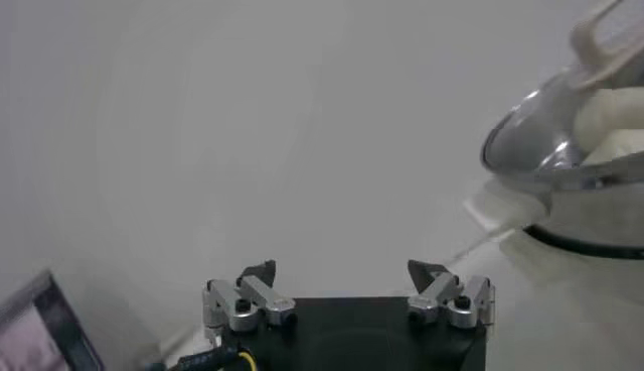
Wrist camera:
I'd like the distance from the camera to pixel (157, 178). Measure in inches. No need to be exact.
25 inches, roughly.
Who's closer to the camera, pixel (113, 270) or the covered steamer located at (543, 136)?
Closer: the covered steamer located at (543, 136)
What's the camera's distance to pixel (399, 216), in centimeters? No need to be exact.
Around 61 centimeters.
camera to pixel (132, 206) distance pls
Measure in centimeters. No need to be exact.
Maybe 65 centimeters.
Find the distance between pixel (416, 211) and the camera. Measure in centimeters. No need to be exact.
Looks like 61 centimeters.
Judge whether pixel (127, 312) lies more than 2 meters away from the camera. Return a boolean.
false
